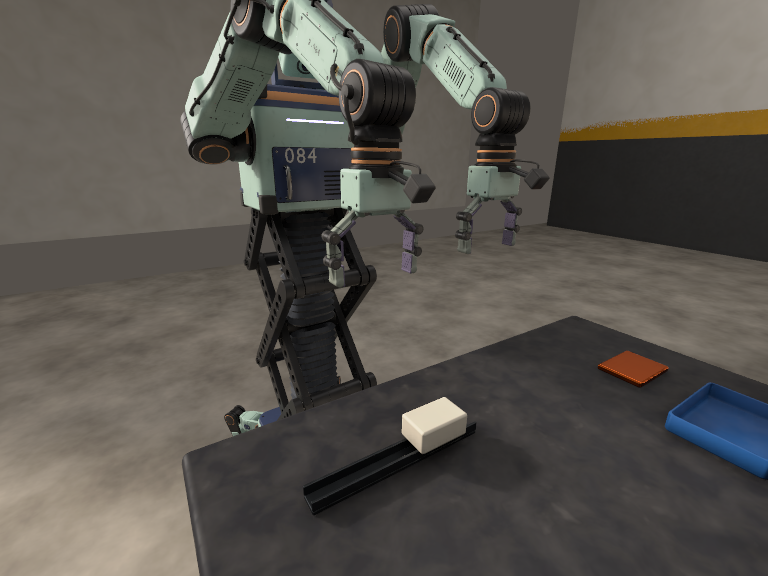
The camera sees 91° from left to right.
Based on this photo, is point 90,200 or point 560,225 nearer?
point 90,200

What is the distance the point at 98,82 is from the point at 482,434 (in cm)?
703.3

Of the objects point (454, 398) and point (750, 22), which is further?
point (750, 22)

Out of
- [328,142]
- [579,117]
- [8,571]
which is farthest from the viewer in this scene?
[579,117]

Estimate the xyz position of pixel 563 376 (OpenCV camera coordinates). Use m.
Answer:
(0.341, 0.168, 0.711)

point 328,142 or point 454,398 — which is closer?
point 454,398

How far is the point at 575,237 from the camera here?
588.7 cm

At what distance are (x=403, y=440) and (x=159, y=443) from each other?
5.093ft

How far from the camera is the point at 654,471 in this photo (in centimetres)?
49.6

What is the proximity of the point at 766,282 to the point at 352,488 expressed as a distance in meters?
5.13

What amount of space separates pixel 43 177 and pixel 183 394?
5.41 m

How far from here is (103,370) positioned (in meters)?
2.17

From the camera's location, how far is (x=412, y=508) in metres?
0.44

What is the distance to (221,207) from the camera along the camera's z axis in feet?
21.62

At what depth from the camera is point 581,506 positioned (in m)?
0.45

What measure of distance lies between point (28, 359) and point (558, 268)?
181.66 inches

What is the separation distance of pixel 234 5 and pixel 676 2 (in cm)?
666.8

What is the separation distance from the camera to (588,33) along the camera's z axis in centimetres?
575.9

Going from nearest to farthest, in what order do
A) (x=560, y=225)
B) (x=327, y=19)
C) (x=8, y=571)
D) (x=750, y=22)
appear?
(x=327, y=19) < (x=8, y=571) < (x=750, y=22) < (x=560, y=225)

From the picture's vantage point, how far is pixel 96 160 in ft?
18.07

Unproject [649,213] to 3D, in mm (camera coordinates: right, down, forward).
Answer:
(3890, -1091, 5483)

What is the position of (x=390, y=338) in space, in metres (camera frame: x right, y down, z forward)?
(0.045, 0.346, 2.567)

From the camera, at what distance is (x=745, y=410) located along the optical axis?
1.994 ft
